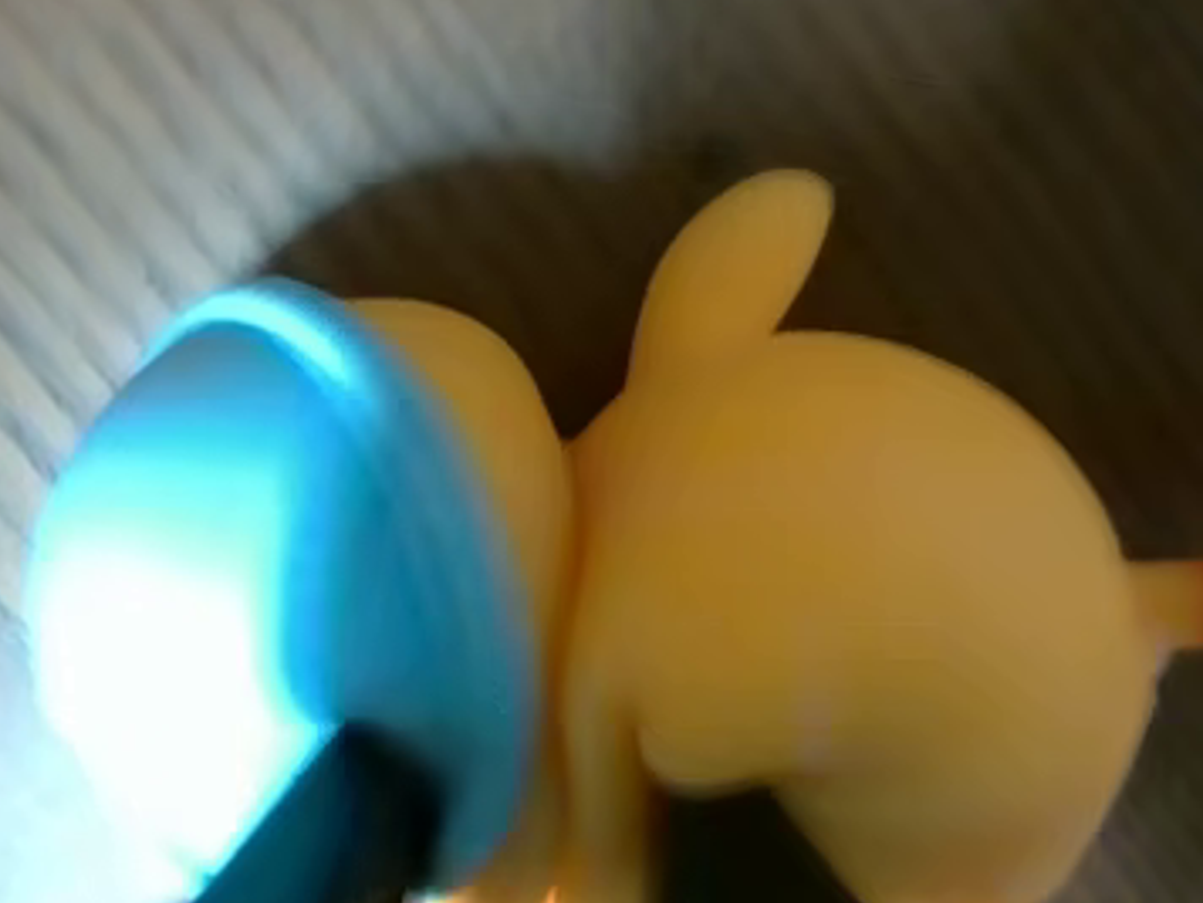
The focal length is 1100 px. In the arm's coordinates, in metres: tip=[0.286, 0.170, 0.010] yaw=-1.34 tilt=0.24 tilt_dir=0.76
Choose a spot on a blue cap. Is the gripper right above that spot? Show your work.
Blue cap: at (278, 596)
Going straight down, the gripper lands at: (504, 748)
Error right in the image ≈ -0.016 m
Error up in the image ≈ 0.017 m
Image right, in the arm's axes = (cos(yaw), sin(yaw)) = (cos(-1.34), sin(-1.34)) = (0.229, -0.973)
Image up, in the arm's axes = (-sin(yaw), cos(yaw)) = (0.973, 0.229)
Move = error right · image right + error up · image up = -0.016 · (0.229, -0.973) + 0.017 · (0.973, 0.229) = (0.013, 0.019) m
Target = tip + move = (0.286, 0.170) + (0.013, 0.019) = (0.299, 0.189) m
Length of the move = √(0.013² + 0.019²) = 0.023 m
Lined up (within 0.02 m)? 0.023 ≥ 0.02, so no
